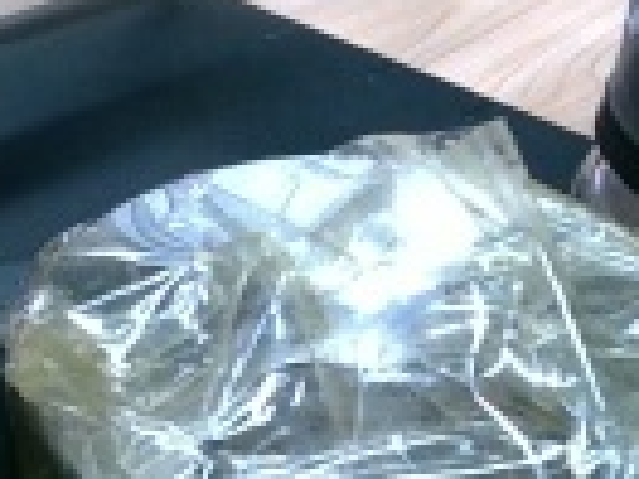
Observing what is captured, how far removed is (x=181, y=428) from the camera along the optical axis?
74 mm

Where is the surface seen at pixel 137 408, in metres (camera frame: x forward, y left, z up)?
(0.075, 0.013, -0.012)

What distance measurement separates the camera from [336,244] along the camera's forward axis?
9.1 centimetres

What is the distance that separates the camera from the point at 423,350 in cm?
7.9

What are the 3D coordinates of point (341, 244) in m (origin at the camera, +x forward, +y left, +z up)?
(0.091, -0.002, 0.000)

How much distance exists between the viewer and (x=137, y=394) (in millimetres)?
77

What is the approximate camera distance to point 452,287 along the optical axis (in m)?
0.086

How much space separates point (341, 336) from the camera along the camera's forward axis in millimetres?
80

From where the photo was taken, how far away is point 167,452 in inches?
2.82

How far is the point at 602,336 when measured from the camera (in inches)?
3.28

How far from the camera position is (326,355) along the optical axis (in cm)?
7.9

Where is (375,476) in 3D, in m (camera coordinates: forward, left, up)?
(0.070, -0.004, -0.016)
